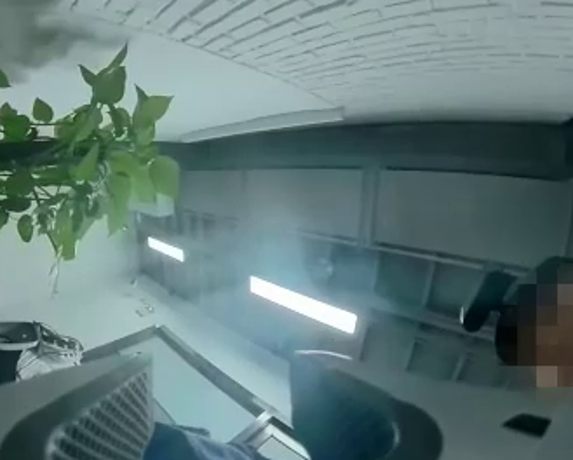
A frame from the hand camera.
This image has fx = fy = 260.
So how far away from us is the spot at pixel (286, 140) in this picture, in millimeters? Roughly 2776 mm.
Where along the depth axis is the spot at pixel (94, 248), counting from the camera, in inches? Depth: 164.2 in.
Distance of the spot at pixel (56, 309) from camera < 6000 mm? yes
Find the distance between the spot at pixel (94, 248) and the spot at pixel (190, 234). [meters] Estimated: 2.107 m.
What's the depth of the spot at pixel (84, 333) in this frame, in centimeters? I'd say 307.3 cm.
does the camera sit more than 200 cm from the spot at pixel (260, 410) yes
